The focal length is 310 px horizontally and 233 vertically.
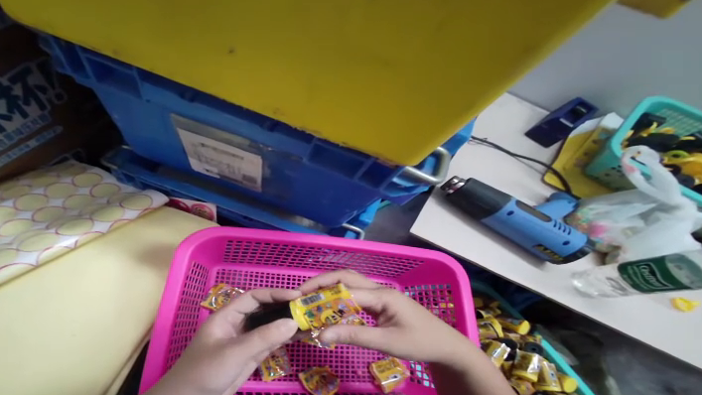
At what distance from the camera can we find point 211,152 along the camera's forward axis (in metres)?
0.368

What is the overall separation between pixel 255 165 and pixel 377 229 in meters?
0.500

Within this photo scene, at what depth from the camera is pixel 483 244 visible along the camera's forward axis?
57.1cm

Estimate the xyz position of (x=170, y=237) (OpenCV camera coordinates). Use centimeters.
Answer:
(-24.4, 6.8, 38.0)

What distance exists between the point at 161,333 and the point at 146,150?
0.331 meters

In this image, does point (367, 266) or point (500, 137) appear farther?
point (500, 137)

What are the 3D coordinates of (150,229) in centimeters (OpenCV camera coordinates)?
(-27.2, 5.3, 37.8)

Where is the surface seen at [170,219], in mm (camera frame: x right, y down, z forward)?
(-257, 38, 406)

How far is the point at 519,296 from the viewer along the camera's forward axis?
0.702m

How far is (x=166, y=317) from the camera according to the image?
0.803 ft

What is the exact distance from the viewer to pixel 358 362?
1.251 ft

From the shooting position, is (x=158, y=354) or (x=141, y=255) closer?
(x=158, y=354)

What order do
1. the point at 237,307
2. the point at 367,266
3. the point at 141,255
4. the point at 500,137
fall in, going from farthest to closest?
the point at 500,137 > the point at 367,266 > the point at 141,255 > the point at 237,307

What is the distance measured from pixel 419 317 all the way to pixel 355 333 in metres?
0.052

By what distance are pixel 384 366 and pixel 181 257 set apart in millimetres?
319

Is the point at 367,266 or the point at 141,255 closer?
the point at 141,255

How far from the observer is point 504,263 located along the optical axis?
0.568 m

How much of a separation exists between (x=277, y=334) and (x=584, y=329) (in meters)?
0.820

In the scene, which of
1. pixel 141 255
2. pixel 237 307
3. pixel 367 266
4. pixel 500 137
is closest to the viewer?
pixel 237 307

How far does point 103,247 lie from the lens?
1.074 ft

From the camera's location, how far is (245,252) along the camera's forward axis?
0.357 metres

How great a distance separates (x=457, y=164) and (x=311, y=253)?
457mm

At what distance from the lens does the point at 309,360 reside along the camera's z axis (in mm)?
357
